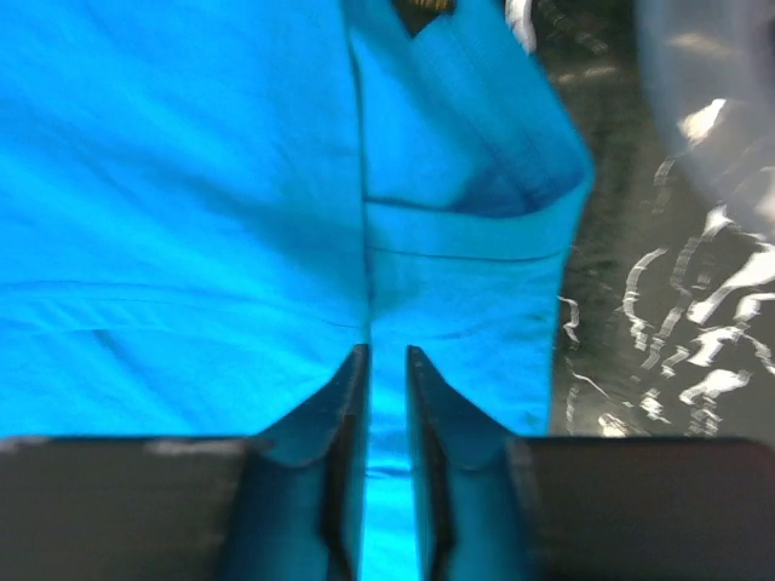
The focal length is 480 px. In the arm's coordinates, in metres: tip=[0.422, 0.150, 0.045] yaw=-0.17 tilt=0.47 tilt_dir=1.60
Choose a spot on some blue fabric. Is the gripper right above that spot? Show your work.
Blue fabric: pixel (251, 188)
Spot straight below the gripper: (395, 319)
Offset right in the picture ≈ -0.049 m
Offset up in the picture ≈ 0.047 m
Picture right, in the arm's axes = (cos(yaw), sin(yaw)) = (cos(-0.17), sin(-0.17)) = (0.986, -0.169)
Picture up, in the arm's axes = (-sin(yaw), cos(yaw)) = (0.169, 0.986)
Move = offset right × picture right + offset up × picture up = -0.049 × (0.986, -0.169) + 0.047 × (0.169, 0.986) = (-0.040, 0.055) m
New position = tip + move = (0.422, 0.150) + (-0.040, 0.055) = (0.382, 0.205) m
Distance to move = √((-0.040)² + 0.055²) = 0.068 m
Lined up (within 0.02 m)? 0.068 ≥ 0.02, so no
